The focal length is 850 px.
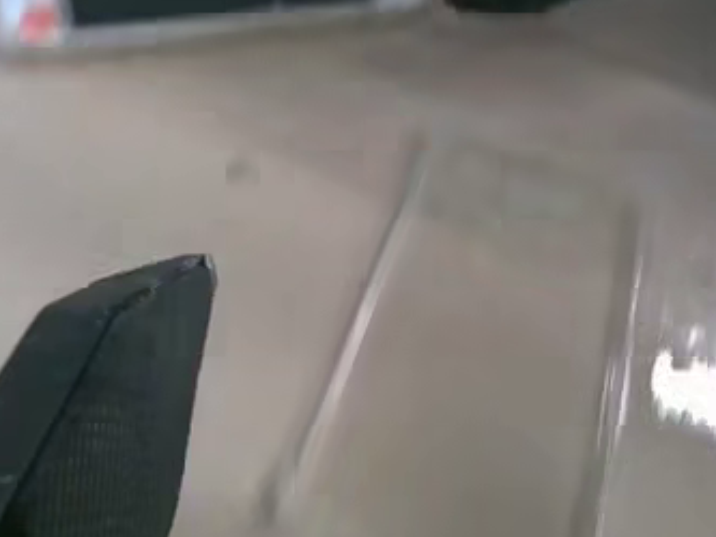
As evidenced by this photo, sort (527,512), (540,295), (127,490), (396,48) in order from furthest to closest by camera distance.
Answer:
(396,48)
(540,295)
(527,512)
(127,490)

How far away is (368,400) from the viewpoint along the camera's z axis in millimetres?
175

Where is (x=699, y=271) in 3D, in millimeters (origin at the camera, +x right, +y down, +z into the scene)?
(87, 1, 208)

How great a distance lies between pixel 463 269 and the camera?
0.201 m

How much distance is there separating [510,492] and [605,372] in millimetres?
39

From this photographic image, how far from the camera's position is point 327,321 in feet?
0.613

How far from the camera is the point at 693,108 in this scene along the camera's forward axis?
0.248 m

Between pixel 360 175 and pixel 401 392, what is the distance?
6.5 cm

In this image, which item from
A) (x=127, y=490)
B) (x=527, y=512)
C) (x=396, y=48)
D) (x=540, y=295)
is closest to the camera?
(x=127, y=490)

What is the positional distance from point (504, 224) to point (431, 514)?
0.266 feet

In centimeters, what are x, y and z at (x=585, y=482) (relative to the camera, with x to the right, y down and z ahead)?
(4.6, 4.3, 16.7)

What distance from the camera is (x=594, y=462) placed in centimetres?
17.0

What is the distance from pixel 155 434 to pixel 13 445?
2.2cm

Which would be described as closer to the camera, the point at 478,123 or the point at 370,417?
the point at 370,417

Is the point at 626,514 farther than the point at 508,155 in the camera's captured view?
No

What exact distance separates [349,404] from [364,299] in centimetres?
2.8

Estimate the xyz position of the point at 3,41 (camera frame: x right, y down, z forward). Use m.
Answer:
(-0.095, -0.061, 0.234)

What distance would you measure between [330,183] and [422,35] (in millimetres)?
72

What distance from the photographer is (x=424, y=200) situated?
0.215 metres

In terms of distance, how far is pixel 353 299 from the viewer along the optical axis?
0.192 meters

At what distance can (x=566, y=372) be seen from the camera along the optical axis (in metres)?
0.184

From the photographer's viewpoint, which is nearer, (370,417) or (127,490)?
(127,490)

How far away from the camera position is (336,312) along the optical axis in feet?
0.620
